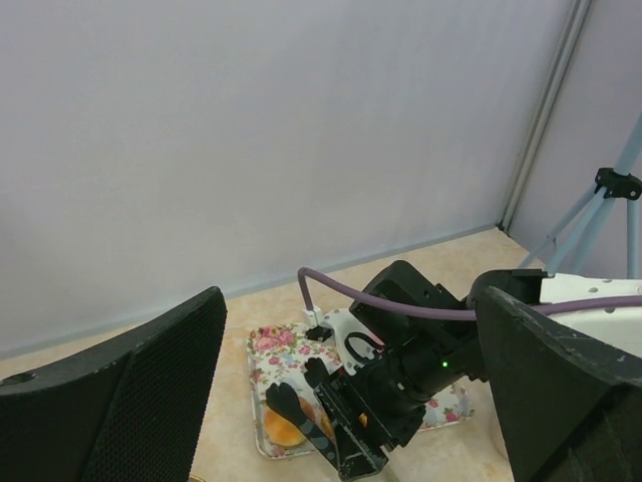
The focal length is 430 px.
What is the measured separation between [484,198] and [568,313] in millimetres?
720

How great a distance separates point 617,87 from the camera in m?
0.741

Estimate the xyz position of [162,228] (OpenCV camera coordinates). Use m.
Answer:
(-0.238, -0.019, 0.668)

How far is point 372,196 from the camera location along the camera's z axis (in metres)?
0.823

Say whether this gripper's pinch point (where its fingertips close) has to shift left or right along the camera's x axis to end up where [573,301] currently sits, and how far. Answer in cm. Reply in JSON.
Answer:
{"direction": "right", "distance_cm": 17.6}

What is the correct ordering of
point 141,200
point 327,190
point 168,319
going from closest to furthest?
1. point 168,319
2. point 141,200
3. point 327,190

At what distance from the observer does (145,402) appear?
0.094 metres

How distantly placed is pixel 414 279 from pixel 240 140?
380 millimetres

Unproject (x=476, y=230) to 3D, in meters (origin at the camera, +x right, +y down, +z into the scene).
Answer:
(0.373, -0.025, 1.012)

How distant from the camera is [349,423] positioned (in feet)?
1.372

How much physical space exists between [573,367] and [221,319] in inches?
4.17

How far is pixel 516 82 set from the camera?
2.703ft

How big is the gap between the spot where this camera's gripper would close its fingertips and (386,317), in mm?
242

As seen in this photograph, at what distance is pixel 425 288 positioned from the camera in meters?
0.381

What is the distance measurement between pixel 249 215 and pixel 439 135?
1.278 ft

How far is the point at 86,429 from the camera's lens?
74mm

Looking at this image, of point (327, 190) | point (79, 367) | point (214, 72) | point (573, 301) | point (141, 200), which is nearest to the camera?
point (79, 367)

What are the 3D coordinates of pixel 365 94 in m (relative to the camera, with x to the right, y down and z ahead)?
(0.073, -0.236, 0.696)

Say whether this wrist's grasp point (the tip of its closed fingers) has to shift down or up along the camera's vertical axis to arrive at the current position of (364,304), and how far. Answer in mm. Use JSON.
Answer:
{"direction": "down", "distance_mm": 37}

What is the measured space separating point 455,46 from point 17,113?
0.639 metres

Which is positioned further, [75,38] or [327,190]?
[327,190]

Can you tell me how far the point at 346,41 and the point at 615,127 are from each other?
0.528 metres

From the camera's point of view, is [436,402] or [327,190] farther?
[327,190]

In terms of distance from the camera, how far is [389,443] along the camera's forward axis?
415 mm

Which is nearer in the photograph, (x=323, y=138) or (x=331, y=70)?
(x=331, y=70)

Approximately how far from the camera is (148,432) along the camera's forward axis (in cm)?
9.5

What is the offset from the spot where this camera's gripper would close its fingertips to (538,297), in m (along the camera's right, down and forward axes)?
(0.159, 0.025, 0.177)
